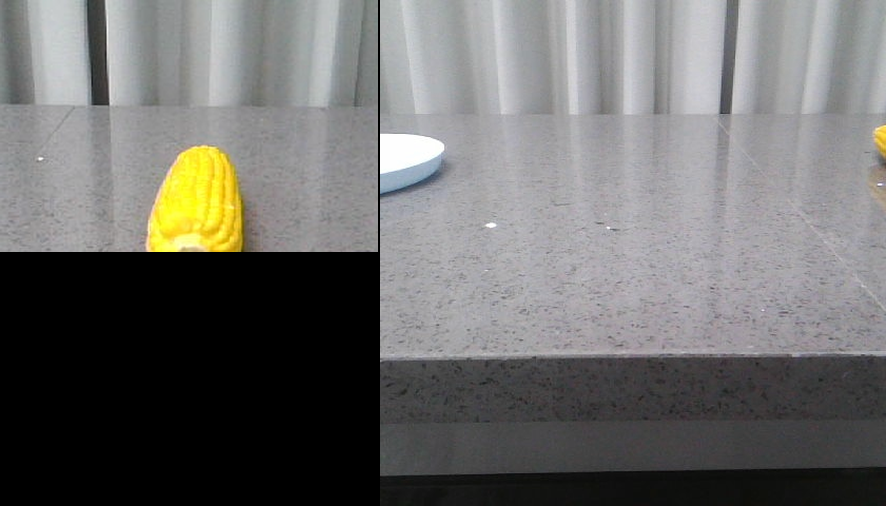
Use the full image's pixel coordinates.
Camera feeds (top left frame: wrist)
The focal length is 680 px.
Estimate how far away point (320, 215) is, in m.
0.45
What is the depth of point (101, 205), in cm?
47.4
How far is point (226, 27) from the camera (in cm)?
70.8
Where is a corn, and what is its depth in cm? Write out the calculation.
Location: (198, 216)
Endpoints: (150, 215), (242, 215)
Size in the image = 242 - 150 = 92 px
Actual size: about 4.9 cm
Distance from the camera = focal length * actual size / size in the image = 680 * 4.9 / 92 = 36.2 cm
